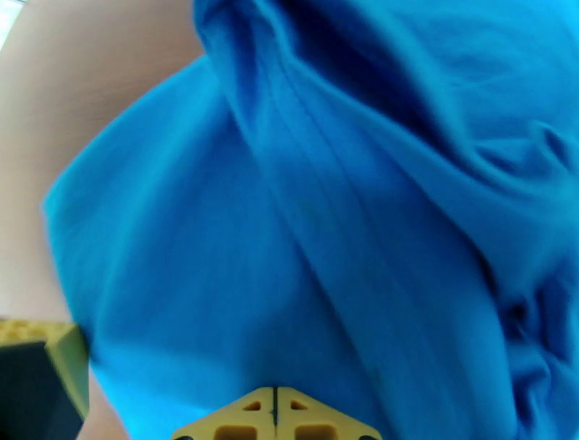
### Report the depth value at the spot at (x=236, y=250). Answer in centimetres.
Around 9.1 cm

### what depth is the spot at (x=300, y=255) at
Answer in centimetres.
Around 8.9 cm

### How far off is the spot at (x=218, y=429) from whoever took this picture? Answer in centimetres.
Around 6.4 cm

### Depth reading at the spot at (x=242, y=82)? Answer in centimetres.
Around 8.5 cm

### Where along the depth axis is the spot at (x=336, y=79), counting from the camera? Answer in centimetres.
Around 8.1 cm

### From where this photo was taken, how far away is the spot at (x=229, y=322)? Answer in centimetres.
Around 9.2 cm

